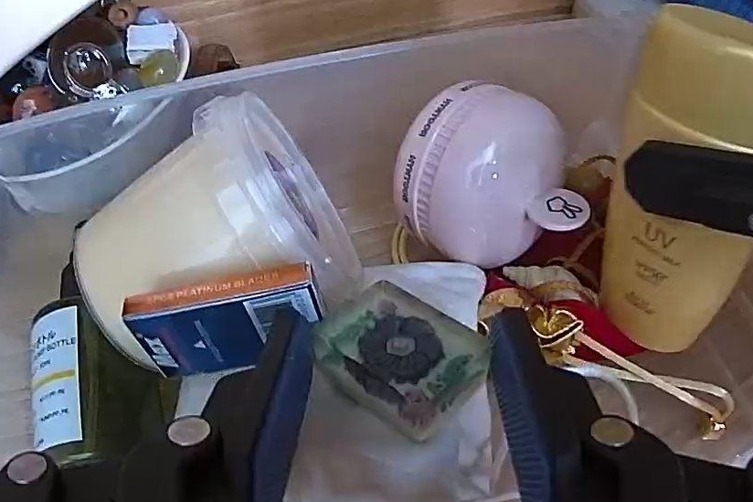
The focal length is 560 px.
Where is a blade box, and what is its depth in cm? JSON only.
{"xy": [222, 324], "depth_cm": 11.8}
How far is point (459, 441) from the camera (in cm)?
11.6
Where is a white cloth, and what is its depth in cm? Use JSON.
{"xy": [407, 499], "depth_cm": 9.8}
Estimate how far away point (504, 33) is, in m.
0.192
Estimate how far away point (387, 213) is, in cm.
22.3
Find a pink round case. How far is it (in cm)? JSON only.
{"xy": [482, 177], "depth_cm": 16.9}
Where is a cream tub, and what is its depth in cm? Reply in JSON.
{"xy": [213, 215], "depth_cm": 12.6}
